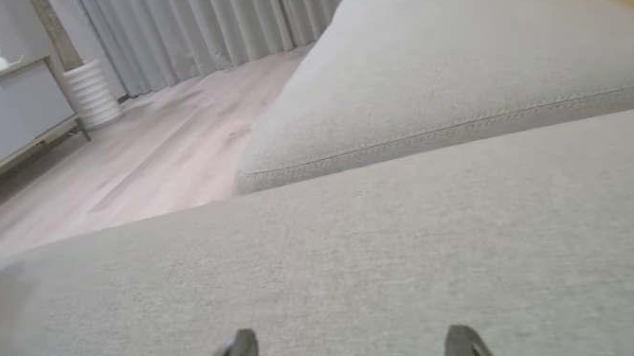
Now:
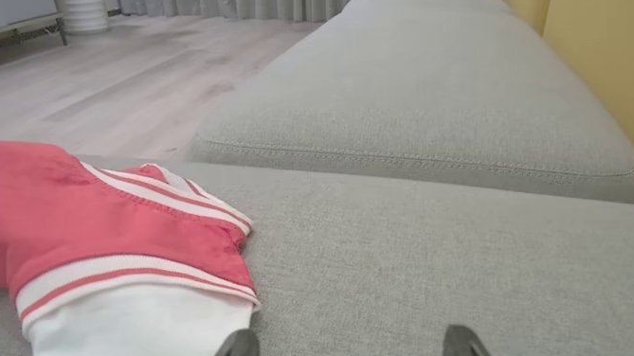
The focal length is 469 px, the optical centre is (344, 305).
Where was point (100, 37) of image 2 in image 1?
[118, 124]
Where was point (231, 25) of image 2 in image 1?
[230, 74]
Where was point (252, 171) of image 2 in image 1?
[313, 180]
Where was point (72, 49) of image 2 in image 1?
[97, 142]
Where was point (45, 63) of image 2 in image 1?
[78, 162]
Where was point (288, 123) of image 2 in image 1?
[325, 131]
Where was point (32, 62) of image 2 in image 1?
[66, 165]
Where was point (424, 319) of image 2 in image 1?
[577, 264]
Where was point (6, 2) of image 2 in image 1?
[29, 118]
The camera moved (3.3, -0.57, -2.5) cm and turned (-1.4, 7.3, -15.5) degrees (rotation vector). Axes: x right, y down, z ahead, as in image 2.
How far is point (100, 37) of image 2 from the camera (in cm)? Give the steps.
Match in image 1: (118, 124)
Lens distortion: small
With the camera's turn undone = (118, 124) rotated by (1.4, -7.3, 15.5) degrees = (101, 31)
Disparity in y = 31 − 37 = -6 px, too small to triangulate
Depth by eye ≈ 270.0 cm
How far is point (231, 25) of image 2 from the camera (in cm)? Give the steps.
Match in image 1: (230, 74)
Lens distortion: small
With the camera's turn undone = (230, 74) rotated by (1.4, -7.3, 15.5) degrees = (235, 21)
Disparity in x = 235 − 231 = 4 px, too small to triangulate
Depth by eye ≈ 302.6 cm
